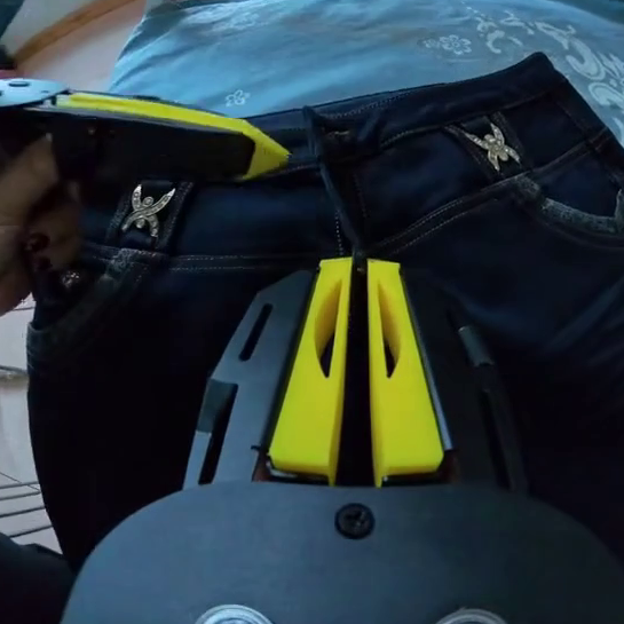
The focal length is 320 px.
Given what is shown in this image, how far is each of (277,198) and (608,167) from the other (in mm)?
314

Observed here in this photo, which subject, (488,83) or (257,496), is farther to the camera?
(488,83)

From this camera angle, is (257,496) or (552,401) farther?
(552,401)

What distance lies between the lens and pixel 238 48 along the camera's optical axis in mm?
328

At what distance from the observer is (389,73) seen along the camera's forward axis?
0.935ft

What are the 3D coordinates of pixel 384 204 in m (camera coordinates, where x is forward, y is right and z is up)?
(0.225, 0.052, 0.079)

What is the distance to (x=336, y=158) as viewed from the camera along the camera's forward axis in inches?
9.31

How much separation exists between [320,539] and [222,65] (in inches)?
17.71

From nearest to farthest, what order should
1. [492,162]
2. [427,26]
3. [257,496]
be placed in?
1. [257,496]
2. [492,162]
3. [427,26]

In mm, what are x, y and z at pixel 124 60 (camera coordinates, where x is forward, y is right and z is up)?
(373, -316, 380)

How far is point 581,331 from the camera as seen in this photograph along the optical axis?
0.589 feet

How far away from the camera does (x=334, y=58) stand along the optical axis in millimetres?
301

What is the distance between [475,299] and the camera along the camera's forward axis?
20.0cm

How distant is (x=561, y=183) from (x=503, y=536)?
0.29 meters

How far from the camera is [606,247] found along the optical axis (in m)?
0.19

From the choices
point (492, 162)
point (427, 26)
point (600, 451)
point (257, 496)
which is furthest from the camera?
point (427, 26)

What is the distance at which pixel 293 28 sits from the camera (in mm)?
327

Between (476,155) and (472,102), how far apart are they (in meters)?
0.07

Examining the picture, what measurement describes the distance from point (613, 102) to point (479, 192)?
306mm

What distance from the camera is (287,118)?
0.26 metres

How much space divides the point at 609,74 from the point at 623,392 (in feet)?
1.47

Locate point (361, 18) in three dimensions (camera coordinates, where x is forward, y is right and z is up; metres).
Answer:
(0.318, 0.052, 0.389)

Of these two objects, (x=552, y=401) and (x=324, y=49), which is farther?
(x=324, y=49)
